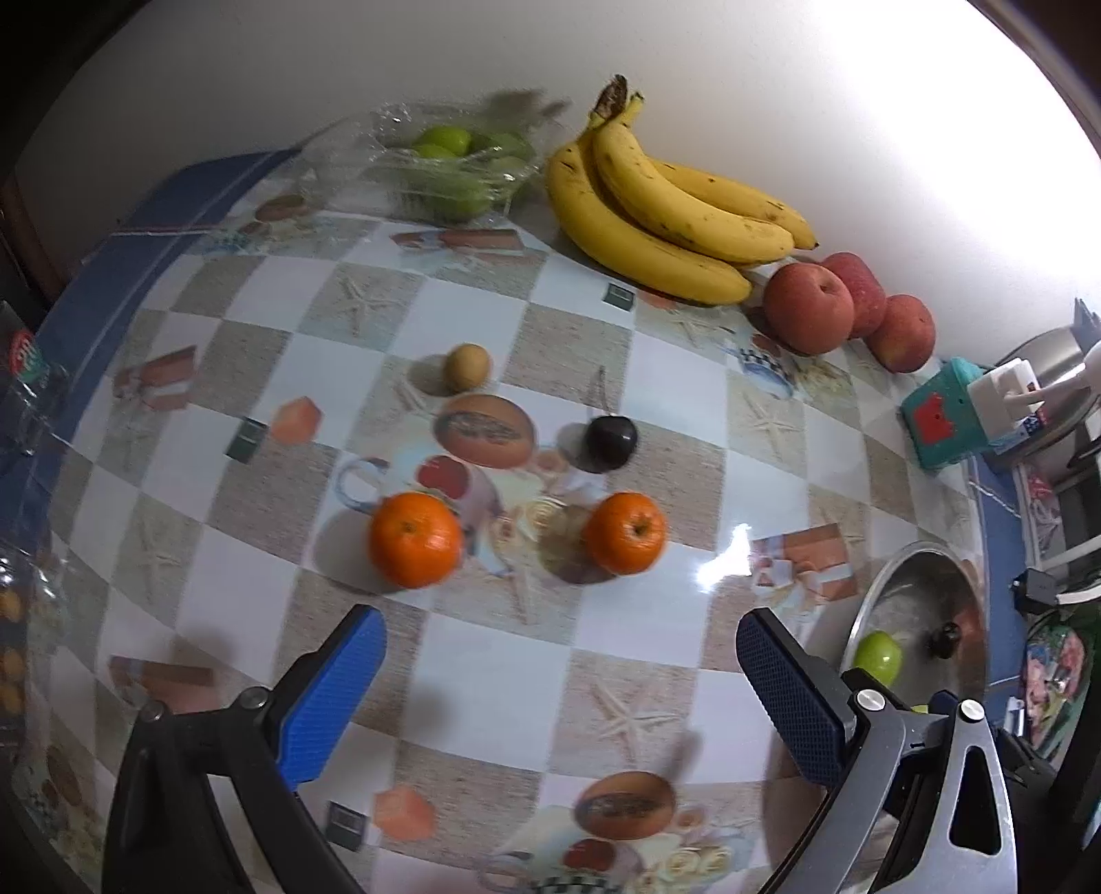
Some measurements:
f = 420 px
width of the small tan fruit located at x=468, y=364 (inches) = 1.0
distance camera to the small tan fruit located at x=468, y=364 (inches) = 7.8
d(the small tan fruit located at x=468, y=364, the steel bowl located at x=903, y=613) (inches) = 13.3
